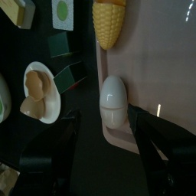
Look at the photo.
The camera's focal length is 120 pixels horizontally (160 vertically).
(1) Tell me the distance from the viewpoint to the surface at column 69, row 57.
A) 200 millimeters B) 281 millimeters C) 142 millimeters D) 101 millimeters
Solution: B) 281 millimeters
